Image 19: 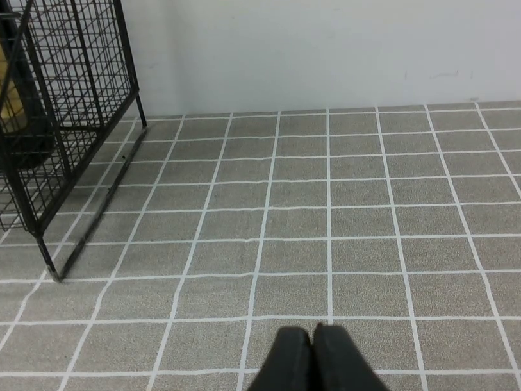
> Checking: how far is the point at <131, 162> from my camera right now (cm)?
Roughly 52.3 cm.
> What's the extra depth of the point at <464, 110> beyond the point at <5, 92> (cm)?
Roughly 20.4 cm.
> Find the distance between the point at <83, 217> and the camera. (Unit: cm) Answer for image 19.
Roughly 45.7 cm.
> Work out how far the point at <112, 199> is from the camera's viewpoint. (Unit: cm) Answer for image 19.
Roughly 47.4 cm.
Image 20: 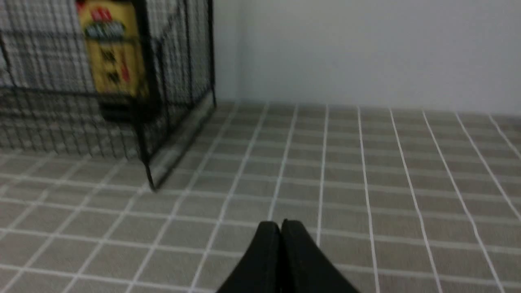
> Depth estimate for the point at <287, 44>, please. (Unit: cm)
Roughly 54.7 cm.
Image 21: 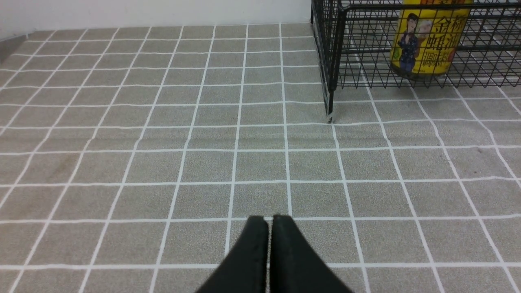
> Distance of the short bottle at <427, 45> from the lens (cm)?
Roughly 34.3 cm.
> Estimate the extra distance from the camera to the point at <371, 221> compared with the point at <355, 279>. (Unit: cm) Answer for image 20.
Roughly 6.5 cm.
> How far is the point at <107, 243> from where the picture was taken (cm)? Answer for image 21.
Roughly 27.1 cm.
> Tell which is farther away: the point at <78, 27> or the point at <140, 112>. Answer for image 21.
The point at <78, 27>.
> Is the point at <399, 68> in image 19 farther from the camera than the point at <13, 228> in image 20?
Yes.
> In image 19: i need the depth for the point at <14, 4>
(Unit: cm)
Roughly 53.7 cm.
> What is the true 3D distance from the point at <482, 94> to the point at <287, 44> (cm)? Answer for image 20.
Roughly 30.0 cm.
